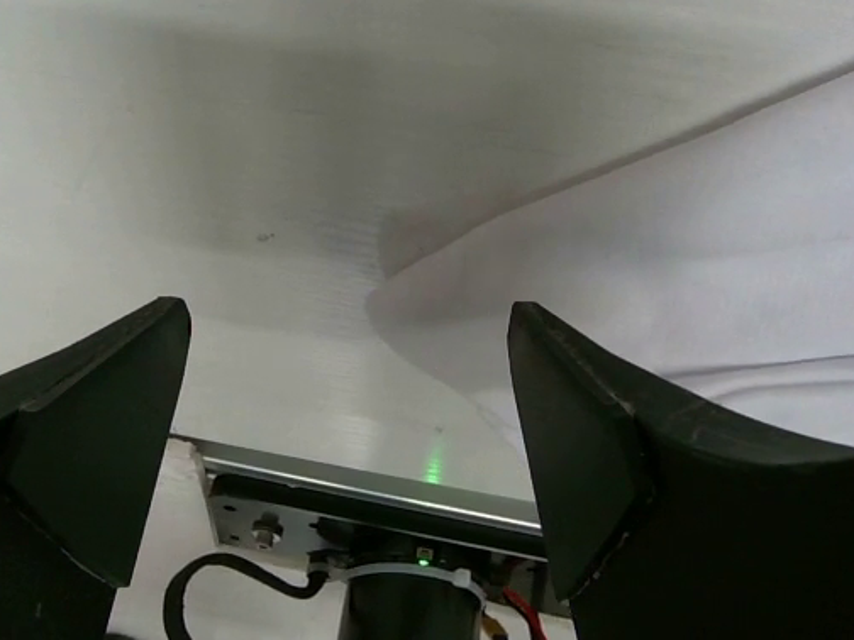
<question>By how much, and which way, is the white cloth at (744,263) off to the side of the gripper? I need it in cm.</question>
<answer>9.4 cm right</answer>
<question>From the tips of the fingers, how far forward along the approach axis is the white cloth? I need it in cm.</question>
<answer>About 1.3 cm</answer>
